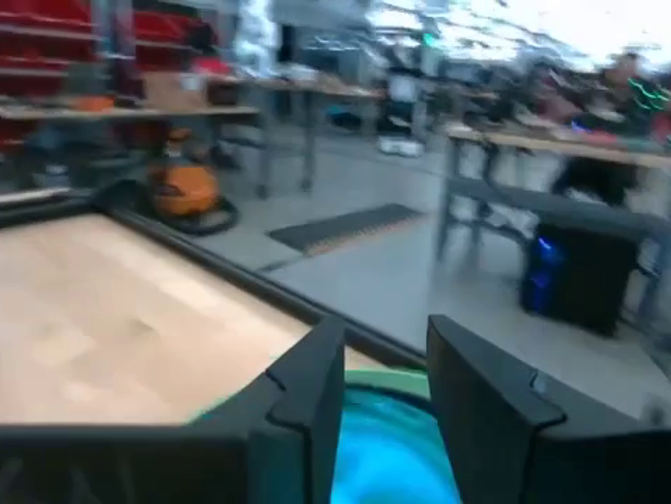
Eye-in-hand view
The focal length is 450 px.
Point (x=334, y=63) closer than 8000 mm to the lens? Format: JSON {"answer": true}
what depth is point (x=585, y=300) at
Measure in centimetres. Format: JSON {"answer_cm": 201.5}
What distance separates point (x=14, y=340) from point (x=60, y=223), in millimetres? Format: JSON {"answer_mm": 233}
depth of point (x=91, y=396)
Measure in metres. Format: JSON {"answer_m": 0.297}
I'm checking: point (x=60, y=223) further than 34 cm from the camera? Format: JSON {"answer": true}
